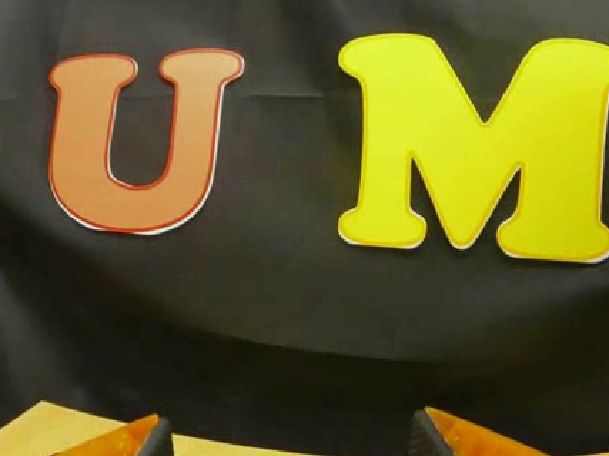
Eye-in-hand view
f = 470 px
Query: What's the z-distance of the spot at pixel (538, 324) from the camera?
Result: 494 mm
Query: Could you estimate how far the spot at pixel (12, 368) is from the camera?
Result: 662 mm
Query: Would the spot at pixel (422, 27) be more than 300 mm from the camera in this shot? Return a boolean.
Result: true
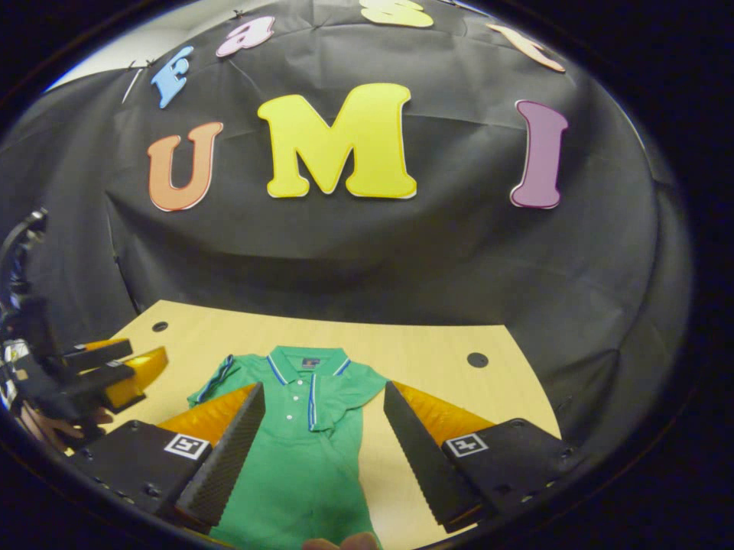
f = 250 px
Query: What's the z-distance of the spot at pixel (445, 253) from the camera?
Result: 556 mm
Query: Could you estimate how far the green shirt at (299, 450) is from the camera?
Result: 274 mm
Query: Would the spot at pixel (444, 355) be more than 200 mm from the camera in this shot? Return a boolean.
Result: true
